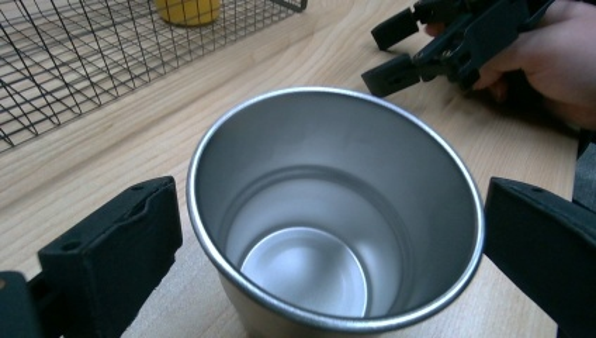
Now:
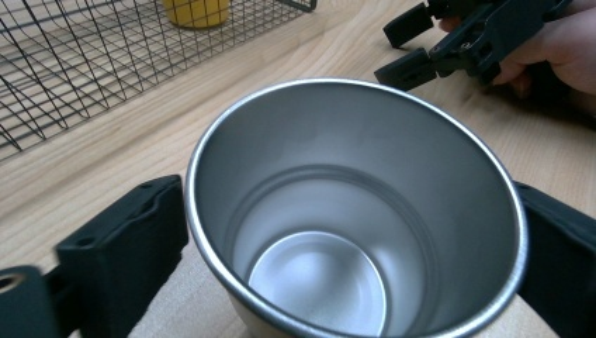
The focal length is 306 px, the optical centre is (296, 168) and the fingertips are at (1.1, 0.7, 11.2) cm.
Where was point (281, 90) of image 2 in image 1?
[274, 98]
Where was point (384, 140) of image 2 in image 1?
[366, 143]
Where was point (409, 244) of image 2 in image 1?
[388, 240]
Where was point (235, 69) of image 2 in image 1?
[226, 68]
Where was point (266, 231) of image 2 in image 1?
[257, 226]
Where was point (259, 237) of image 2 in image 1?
[251, 231]
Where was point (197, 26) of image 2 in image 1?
[189, 23]
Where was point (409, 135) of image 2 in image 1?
[389, 140]
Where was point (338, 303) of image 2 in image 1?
[323, 294]
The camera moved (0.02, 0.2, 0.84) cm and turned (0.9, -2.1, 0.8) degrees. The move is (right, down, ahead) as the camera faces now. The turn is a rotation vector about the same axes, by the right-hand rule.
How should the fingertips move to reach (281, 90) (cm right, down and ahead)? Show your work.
Match in image 1: (274, 98)
Lens distortion: small
Without the rotation = (274, 98) rotated by (-0.9, 2.1, -0.8) degrees = (284, 103)
Parallax in y = 103 − 90 = 13 px
Pixels from centre = 103 − 168 = -65 px
Depth = (focal length × move down − pixels from centre × move ahead) ÷ parallax = (306 × 0.2 − (-65) × 0.84) ÷ 13 = (61.2 − (-54.6)) ÷ 13 = 115.8 ÷ 13 = 8.9 cm
Right of the camera = (x − centre x) × depth ÷ focal length = (281 − 296) × 8.9 ÷ 306 = -0.4 cm
Down from the camera = (y − centre y) × depth ÷ focal length = (90 − 168) × 8.9 ÷ 306 = -2.3 cm
From the fingertips = (right, down, depth) − fingertips = (-0.4, -2.3, 8.9) − (1.1, 0.7, 11.2) = (-1.5, -3.0, -2.3) cm
Would closing now pinch that exact spot? no
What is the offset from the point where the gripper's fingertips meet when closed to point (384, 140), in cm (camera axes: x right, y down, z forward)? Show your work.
Match in image 1: (366, 143)
Lens distortion: small
Without the rotation = (366, 143) rotated by (-0.9, 2.1, -0.8) degrees = (377, 147)
Parallax in x = 377 − 384 = -7 px, too small to triangulate
Depth ≈ 10.6 cm
Right of the camera = (x − centre x) × depth ÷ focal length = (384 − 296) × 10.6 ÷ 306 = 3.0 cm
Down from the camera = (y − centre y) × depth ÷ focal length = (140 − 168) × 10.6 ÷ 306 = -1.0 cm
From the fingertips = (right, down, depth) − fingertips = (3.0, -1.0, 10.6) − (1.1, 0.7, 11.2) = (1.9, -1.7, -0.6) cm
Would closing now pinch that exact spot? maybe
